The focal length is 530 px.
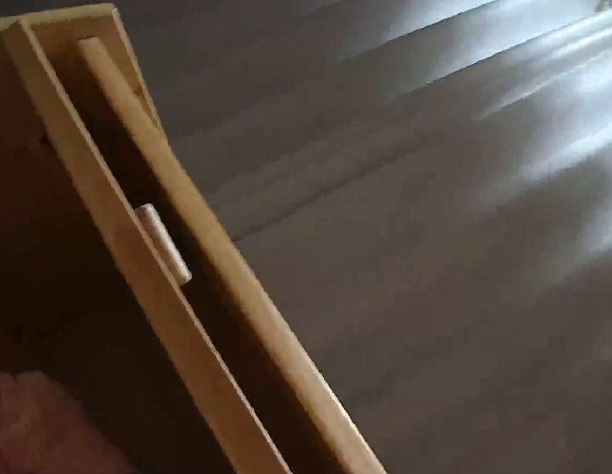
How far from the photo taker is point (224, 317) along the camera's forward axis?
0.278m

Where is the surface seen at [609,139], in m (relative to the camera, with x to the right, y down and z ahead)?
(0.865, -0.299, 1.479)

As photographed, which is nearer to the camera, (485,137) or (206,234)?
(206,234)

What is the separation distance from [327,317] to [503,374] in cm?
42.3

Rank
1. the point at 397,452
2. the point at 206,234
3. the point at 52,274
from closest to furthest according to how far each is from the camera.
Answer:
the point at 206,234, the point at 52,274, the point at 397,452

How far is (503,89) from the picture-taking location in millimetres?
1580

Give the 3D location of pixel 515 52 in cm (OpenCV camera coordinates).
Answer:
(63.6, -57.8, 163.2)

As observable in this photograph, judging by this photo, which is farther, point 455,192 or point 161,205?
point 455,192

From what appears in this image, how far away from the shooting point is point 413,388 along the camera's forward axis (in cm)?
111.5

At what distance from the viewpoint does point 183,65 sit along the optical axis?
1639mm

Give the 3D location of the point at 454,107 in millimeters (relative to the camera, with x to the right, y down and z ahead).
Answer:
(418, -376, 1527)

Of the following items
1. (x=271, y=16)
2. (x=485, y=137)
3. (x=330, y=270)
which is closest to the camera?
(x=330, y=270)

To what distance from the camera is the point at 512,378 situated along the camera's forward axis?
44.46 inches

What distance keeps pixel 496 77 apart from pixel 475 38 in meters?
0.202

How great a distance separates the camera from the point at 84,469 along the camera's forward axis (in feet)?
1.113

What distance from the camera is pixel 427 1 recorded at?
1815 mm

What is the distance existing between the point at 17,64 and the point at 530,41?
5.574ft

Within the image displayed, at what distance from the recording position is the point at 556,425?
3.512ft

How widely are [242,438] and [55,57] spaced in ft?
0.855

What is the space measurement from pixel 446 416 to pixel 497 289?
0.349 metres

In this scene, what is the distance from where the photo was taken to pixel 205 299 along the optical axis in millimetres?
282

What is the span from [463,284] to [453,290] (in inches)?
1.19

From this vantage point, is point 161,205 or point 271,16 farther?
point 271,16
